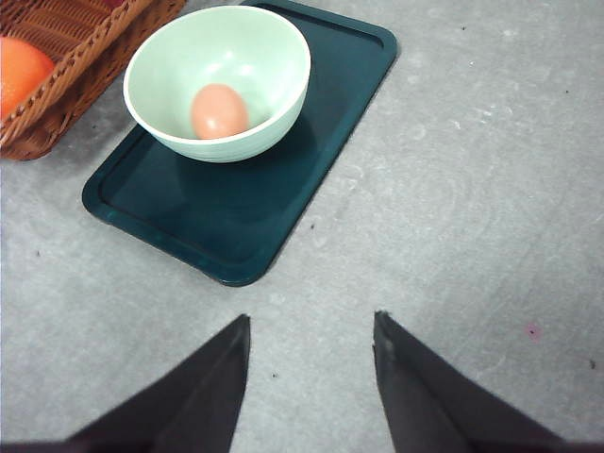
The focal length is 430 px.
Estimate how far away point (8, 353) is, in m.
0.285
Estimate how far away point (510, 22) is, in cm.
39.1
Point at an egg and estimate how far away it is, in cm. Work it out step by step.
Pixel: (219, 110)
Edges: (191, 114), (244, 106)
Size in pixels = √((244 − 191)² + (114 − 106)²) = 54 px
Actual size ≈ 4.0 cm
Distance = focal length × actual size ÷ size in pixels = 430 × 4.0 ÷ 54 = 31.9 cm
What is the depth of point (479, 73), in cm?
36.6
